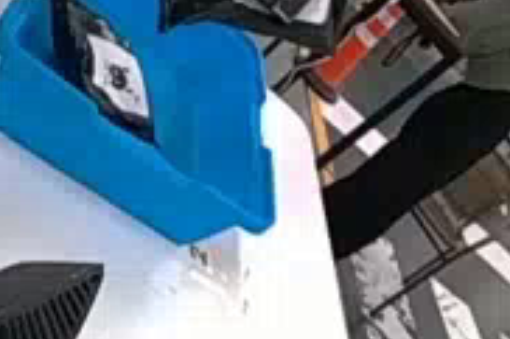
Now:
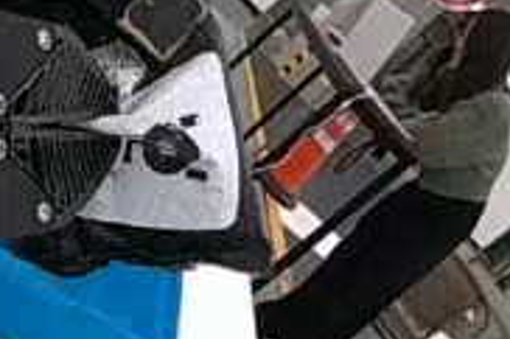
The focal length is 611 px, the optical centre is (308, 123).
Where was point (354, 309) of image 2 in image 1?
[396, 199]
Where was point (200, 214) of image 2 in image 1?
moved
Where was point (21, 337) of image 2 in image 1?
[142, 209]
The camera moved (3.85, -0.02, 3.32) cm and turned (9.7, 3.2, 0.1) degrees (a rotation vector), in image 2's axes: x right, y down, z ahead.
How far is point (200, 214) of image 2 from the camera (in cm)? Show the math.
Match in image 1: it moved, so can't triangulate
Depth ≈ 19.0 cm
